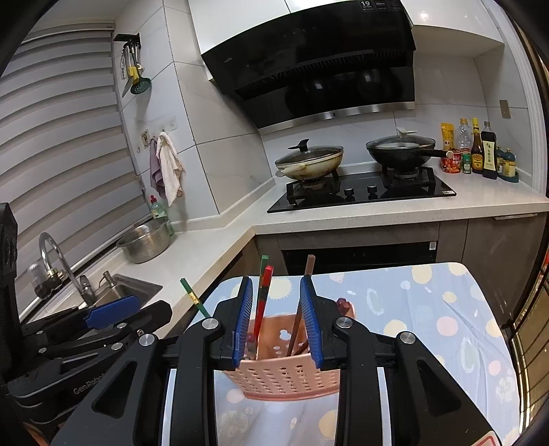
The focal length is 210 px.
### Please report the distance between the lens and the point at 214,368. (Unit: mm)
approximately 65 millimetres

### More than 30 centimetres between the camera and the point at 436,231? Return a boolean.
true

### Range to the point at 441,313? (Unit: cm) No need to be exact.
approximately 29 centimetres

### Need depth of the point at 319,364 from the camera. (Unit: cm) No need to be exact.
approximately 7 centimetres

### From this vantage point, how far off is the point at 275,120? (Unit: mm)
approximately 1061 millimetres

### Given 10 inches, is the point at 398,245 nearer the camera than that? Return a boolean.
false

